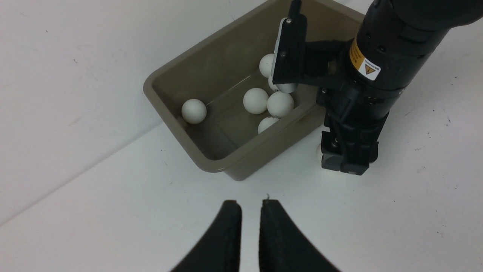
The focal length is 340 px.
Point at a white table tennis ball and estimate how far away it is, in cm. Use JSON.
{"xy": [255, 98], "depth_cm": 50.7}
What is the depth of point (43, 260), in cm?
47.1
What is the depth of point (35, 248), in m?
0.49
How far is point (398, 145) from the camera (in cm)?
44.1
